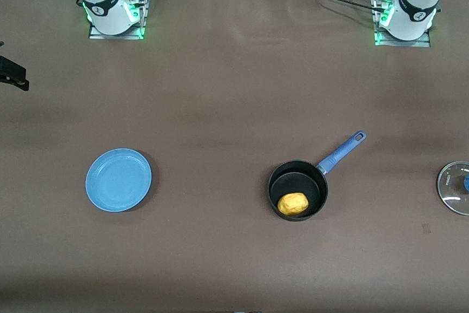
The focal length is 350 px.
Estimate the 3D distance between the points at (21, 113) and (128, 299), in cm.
70.6
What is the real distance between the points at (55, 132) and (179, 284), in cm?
63.5
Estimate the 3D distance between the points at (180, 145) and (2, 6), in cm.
88.8
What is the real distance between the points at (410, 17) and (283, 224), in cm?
79.6
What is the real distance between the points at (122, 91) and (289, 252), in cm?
75.6
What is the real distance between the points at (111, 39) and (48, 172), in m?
0.510
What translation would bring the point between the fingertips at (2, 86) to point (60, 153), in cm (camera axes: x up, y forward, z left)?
-12.4, 41.8, 11.9
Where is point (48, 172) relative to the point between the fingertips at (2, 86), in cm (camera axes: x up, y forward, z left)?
-18.3, 39.9, 14.5
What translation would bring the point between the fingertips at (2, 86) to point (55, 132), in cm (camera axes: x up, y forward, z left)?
-5.5, 44.2, 14.6
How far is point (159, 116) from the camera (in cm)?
115.9
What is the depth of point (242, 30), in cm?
125.6
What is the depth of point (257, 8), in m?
1.285
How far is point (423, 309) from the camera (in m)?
0.970
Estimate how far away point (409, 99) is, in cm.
117.6
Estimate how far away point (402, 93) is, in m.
1.182
